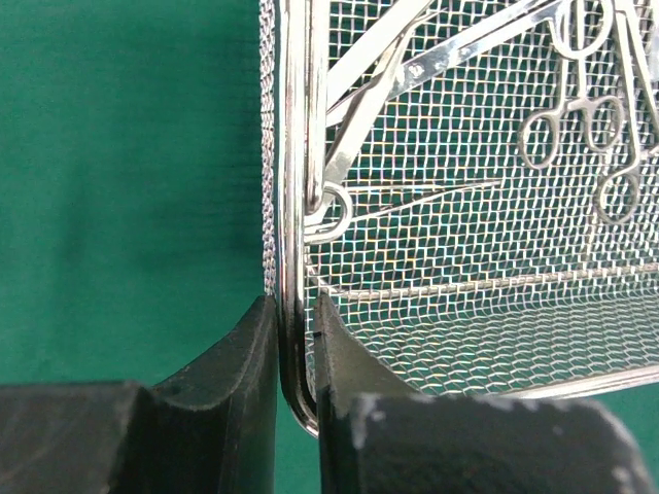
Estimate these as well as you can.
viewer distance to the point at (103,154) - 159 mm.
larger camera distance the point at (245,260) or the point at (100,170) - The point at (245,260).
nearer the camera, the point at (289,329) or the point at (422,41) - The point at (289,329).
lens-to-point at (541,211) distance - 226 mm.
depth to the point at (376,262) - 203 mm.
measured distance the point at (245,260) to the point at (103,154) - 70 mm.
